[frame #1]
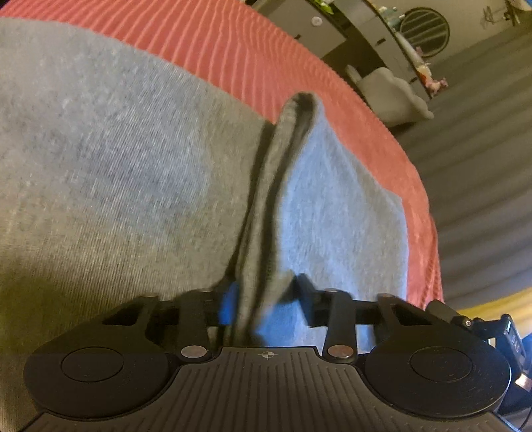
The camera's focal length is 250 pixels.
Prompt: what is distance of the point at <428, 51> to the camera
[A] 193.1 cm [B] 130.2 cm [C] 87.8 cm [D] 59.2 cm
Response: [B] 130.2 cm

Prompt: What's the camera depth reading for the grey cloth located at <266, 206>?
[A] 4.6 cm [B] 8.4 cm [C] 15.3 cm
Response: [C] 15.3 cm

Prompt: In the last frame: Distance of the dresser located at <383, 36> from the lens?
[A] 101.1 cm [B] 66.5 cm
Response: [A] 101.1 cm

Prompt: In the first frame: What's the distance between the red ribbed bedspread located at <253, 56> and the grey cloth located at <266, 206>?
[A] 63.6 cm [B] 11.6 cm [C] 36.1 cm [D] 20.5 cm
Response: [D] 20.5 cm

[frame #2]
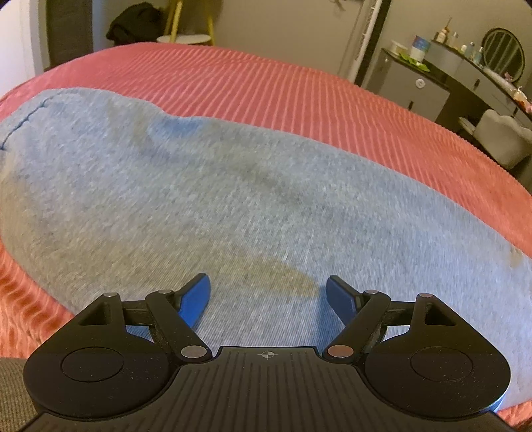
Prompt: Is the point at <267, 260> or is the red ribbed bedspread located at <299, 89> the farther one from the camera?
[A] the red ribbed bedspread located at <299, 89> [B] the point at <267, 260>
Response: [A] the red ribbed bedspread located at <299, 89>

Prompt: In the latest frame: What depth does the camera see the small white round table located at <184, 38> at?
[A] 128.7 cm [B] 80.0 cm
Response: [A] 128.7 cm

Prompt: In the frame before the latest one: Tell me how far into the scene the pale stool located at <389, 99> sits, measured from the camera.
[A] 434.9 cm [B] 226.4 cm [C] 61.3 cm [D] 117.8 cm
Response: [D] 117.8 cm

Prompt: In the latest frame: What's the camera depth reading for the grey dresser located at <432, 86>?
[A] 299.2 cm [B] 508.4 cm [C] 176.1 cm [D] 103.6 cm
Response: [D] 103.6 cm

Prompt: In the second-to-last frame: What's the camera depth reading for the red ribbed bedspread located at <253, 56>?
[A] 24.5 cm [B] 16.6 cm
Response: [A] 24.5 cm

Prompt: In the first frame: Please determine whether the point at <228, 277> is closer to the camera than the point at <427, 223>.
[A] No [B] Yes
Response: [B] Yes

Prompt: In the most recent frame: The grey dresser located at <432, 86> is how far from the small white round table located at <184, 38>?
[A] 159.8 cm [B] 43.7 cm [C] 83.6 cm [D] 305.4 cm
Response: [A] 159.8 cm

